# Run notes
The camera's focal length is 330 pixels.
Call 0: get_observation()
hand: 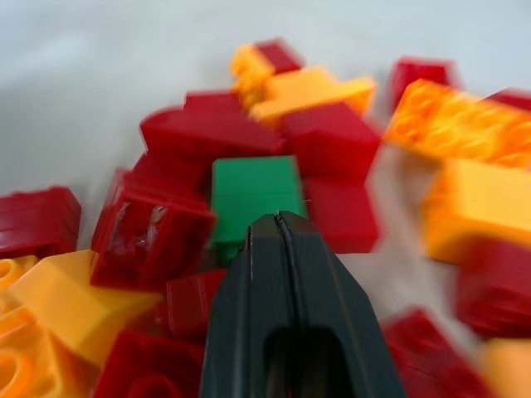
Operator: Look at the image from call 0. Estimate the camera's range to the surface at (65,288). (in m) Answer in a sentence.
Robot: The estimated depth of the surface at (65,288) from the camera is 0.095 m.
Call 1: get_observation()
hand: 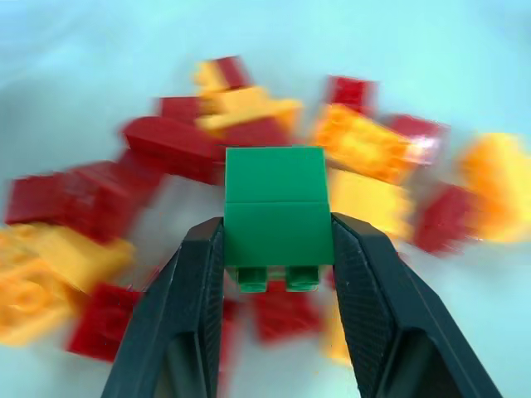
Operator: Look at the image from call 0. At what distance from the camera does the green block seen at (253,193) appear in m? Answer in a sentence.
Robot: The green block seen at (253,193) is at a depth of 0.116 m.
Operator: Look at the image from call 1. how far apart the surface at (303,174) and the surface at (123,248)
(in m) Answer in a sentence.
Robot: distance from the surface at (303,174) to the surface at (123,248) is roughly 0.101 m
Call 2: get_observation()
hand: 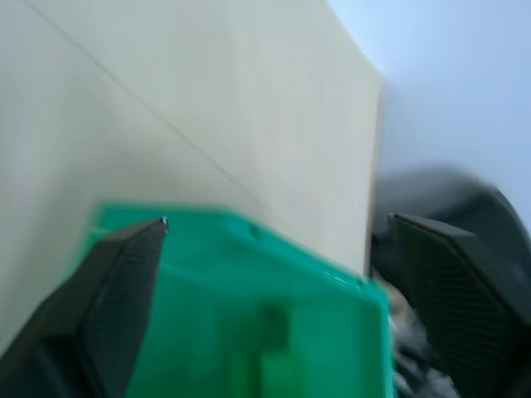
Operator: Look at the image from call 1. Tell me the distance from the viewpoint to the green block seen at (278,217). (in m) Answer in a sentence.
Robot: The green block seen at (278,217) lies at roughly 0.096 m from the camera.
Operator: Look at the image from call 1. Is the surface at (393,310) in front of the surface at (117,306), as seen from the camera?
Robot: yes
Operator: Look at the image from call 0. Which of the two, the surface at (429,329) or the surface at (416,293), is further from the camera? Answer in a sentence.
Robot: Of the surface at (429,329) and the surface at (416,293), the one with the larger depth is the surface at (416,293).
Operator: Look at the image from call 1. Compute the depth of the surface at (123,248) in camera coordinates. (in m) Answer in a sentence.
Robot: The surface at (123,248) appears at a camera distance of 0.155 m.
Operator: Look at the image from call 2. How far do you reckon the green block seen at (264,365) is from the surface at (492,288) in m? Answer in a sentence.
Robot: The surface at (492,288) lies at a distance from the green block seen at (264,365) of about 0.209 m.
